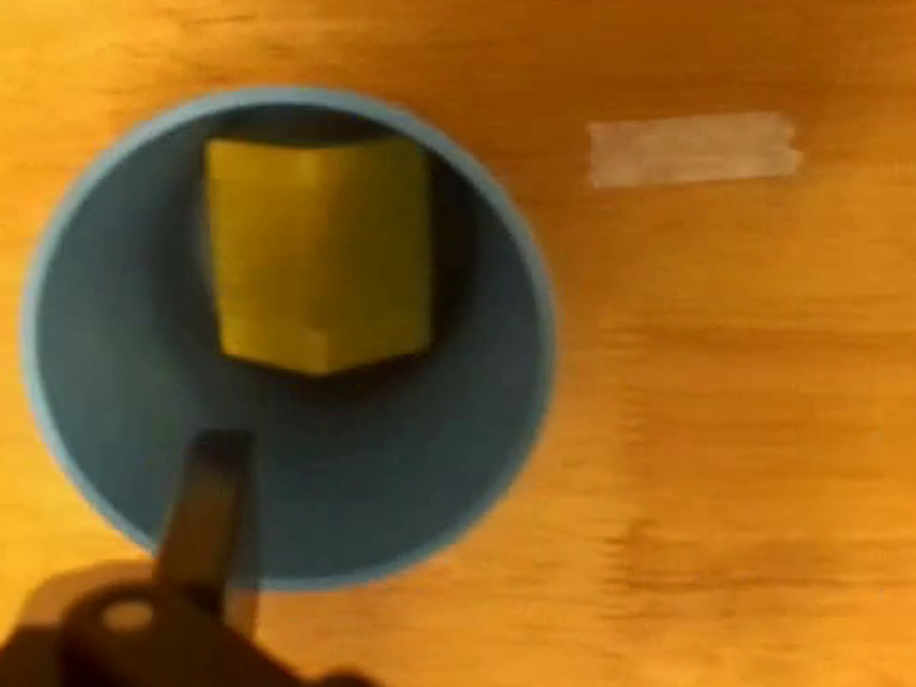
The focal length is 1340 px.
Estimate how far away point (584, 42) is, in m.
0.27
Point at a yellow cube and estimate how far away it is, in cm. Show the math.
Position in the image: (317, 207)
Edges: (319, 147), (321, 374)
Size in the image = sqrt((321 - 319)**2 + (374 - 147)**2) = 227 px
Real size ~ 4.2 cm
Distance from the camera = focal length * real size / size in the image = 1340 * 4.2 / 227 = 24.8 cm
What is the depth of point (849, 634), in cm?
30.5
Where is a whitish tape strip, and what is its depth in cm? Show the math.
Position in the image: (723, 147)
Edges: (591, 156), (791, 142)
Size in the image = sqrt((791 - 591)**2 + (156 - 142)**2) = 200 px
Real size ~ 4.0 cm
Distance from the camera = focal length * real size / size in the image = 1340 * 4.0 / 200 = 26.8 cm
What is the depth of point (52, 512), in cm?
30.4
